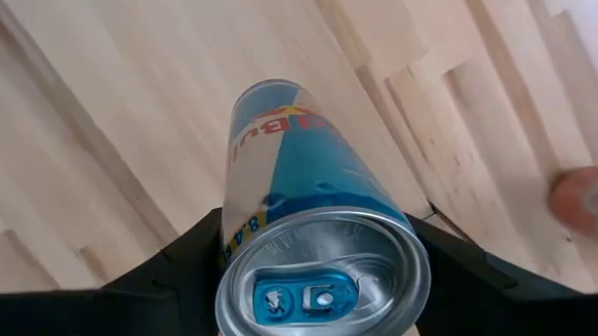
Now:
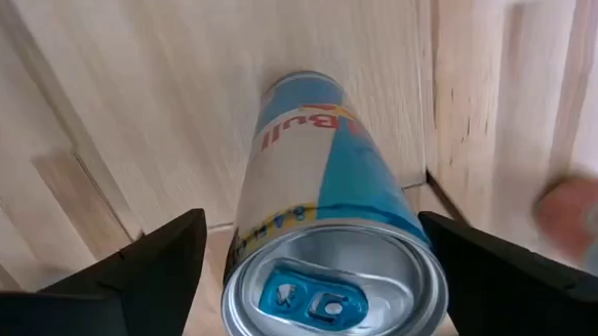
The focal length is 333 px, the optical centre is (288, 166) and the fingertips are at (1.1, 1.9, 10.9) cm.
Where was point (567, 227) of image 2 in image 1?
[578, 215]
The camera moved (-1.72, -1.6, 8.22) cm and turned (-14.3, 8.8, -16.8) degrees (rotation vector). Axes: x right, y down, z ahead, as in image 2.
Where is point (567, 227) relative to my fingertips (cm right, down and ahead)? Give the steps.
In image 1: (578, 215)
Lens distortion: small
Corrected for the turn = (578, 215) rotated by (14.3, -8.8, 16.8) degrees = (481, 196)
Parallax in x = 481 − 567 = -86 px
Pixels from centre = 481 − 288 = 193 px
Depth = (focal length × move right − pixels from centre × move ahead) / parallax = (333 × (-1.72) − 193 × 8.22) / (-86) = (-572.76 − 1586.46) / (-86) = -2159.22 / (-86) = 25.1 cm
Right of the camera ≈ 21.4 cm
Down from the camera ≈ 4.7 cm
From the fingertips = (right, down, depth) − fingertips = (21.4, 4.7, 25.1) − (1.1, 1.9, 10.9) = (20.3, 2.8, 14.2) cm
If I closed now, would that point be between the fingertips? no
